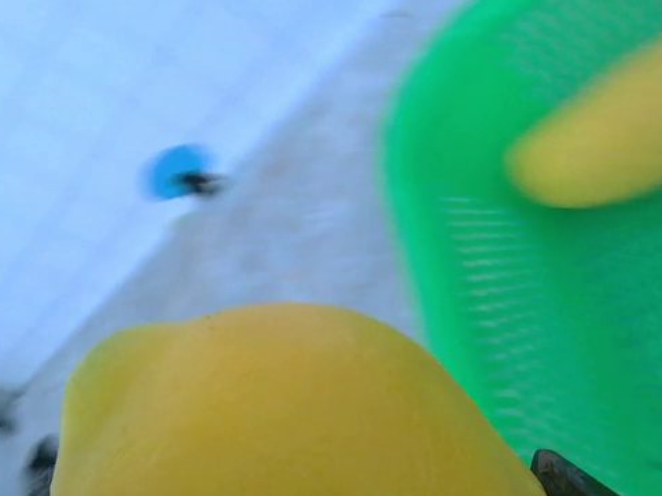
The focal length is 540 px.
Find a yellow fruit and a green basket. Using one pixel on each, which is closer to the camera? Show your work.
Yellow fruit: pixel (271, 458), depth ≈ 6.7 cm
Green basket: pixel (594, 327), depth ≈ 25.7 cm
Compare the depths: 6.7 < 25.7
Closer to the camera: yellow fruit
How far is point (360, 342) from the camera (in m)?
0.081
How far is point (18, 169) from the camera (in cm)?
54.0
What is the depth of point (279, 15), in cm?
46.2
